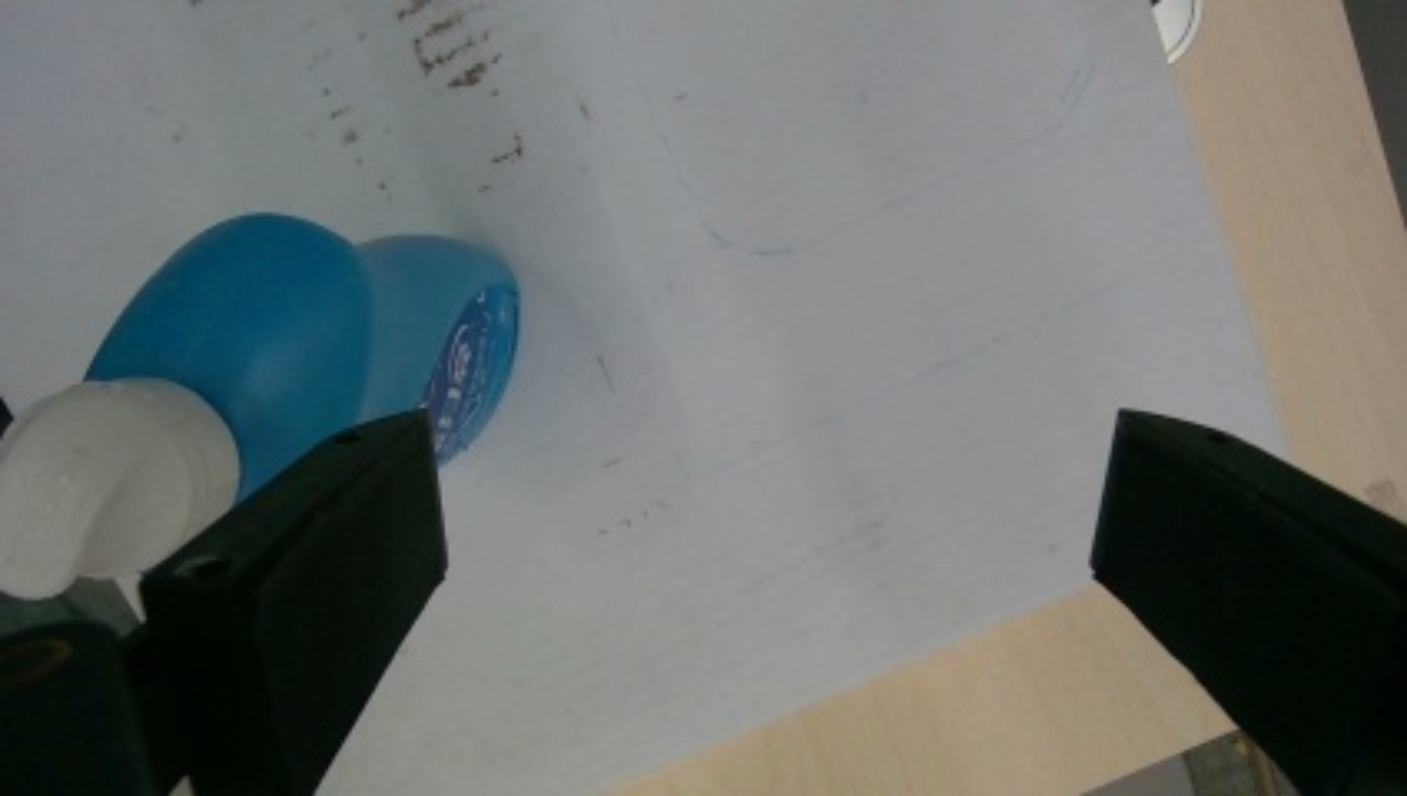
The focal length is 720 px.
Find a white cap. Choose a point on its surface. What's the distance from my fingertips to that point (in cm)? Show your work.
Where the fingertips would meet: at (759, 439), depth ~ 11.2 cm
White cap: at (121, 456), depth ~ 11.6 cm
Ahead = object depth - fingertip depth = 11.6 - 11.2 = 0.4 cm
Right of the fingertips ~ -10.3 cm
Down from the fingertips ~ 0.3 cm
Total distance = sqrt(ahead**2 + right**2 + down**2) = sqrt(0.4**2 + (-10.3)**2 + 0.3**2) = 10.3 cm
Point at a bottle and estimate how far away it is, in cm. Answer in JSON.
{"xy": [296, 333], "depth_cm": 14.5}
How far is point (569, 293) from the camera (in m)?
0.304
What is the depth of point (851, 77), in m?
0.294
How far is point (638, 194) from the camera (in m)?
0.298
